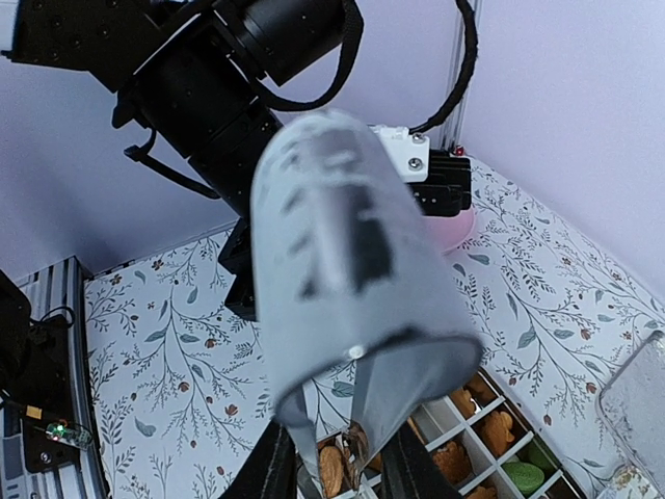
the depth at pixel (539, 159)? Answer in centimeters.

53.1 centimeters or so.

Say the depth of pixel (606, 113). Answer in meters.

It's about 0.390 meters away.

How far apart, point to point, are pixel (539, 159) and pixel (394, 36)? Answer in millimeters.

Around 321 millimeters, point to point.

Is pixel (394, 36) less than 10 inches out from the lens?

no

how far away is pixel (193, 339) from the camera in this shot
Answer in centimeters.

Its depth is about 35.4 centimeters.

